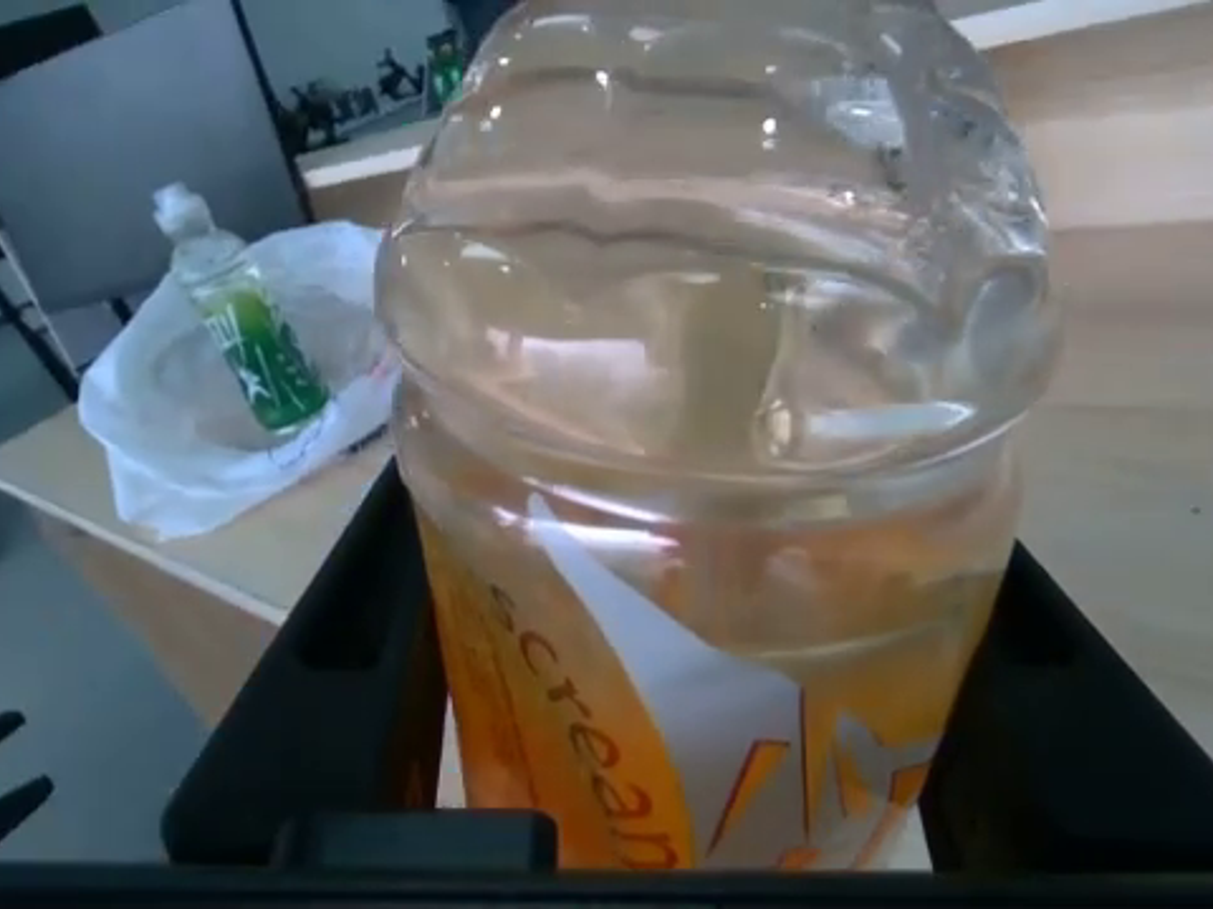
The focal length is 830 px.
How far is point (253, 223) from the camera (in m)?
0.953
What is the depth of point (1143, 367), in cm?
42.5
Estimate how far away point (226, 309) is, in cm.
66.7
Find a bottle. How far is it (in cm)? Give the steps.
Pixel: (218, 276)
Edge pixels: (205, 323), (267, 287)
Size in pixels = √((267 - 205)² + (323 - 287)²) = 72 px
Physical size ≈ 5.6 cm
Depth = focal length × physical size / size in pixels = 830 × 5.6 / 72 = 64.6 cm
